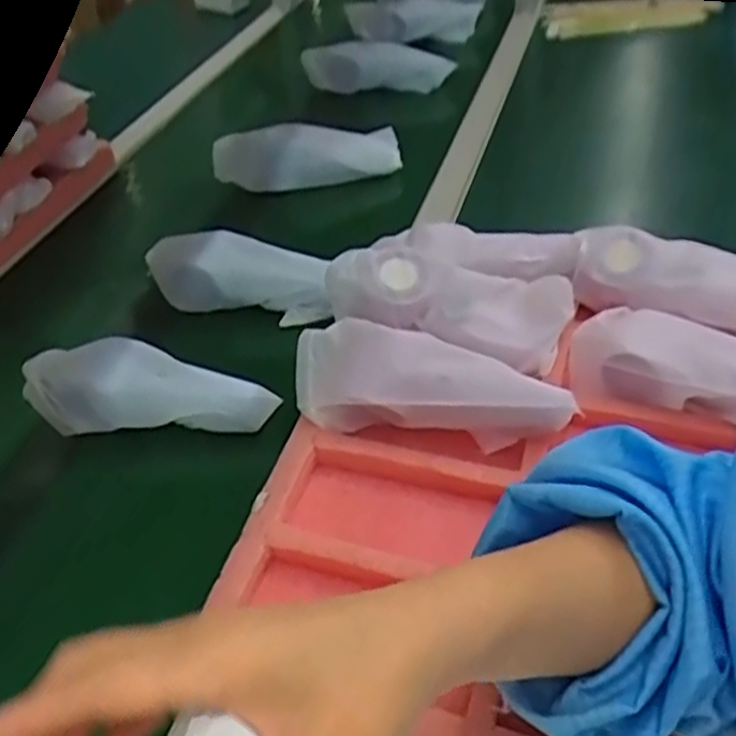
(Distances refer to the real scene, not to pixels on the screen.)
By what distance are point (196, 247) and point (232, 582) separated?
14.78 inches

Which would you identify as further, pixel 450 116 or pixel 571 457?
pixel 450 116

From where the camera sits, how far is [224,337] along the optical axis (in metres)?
0.715

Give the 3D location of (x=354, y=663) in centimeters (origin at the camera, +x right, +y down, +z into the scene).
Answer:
(-0.4, 9.5, 24.5)

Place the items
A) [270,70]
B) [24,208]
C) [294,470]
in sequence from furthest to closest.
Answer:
1. [270,70]
2. [24,208]
3. [294,470]

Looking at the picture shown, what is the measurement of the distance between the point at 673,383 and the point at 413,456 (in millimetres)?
179

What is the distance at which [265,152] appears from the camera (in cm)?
88.2

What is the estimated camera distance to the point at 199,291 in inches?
27.76

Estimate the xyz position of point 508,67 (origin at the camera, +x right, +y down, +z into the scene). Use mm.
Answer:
(216, -463, 1179)

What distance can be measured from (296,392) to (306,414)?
2.1 cm

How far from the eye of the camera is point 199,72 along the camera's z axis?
1.187m

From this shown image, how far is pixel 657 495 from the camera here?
0.346 meters

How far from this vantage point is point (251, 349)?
2.318ft

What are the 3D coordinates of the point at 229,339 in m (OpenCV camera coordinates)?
(-0.129, -0.026, 0.713)

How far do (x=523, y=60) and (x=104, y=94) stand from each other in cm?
67.4

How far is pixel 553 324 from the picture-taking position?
569 millimetres

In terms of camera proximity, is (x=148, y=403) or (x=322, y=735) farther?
(x=148, y=403)

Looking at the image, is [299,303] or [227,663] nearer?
[227,663]

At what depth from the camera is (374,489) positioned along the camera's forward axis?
522mm

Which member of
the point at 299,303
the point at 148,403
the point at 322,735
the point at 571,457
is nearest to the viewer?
the point at 322,735

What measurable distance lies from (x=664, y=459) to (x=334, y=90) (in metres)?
0.875

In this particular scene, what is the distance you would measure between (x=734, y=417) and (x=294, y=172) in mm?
582

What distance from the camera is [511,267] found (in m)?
0.630
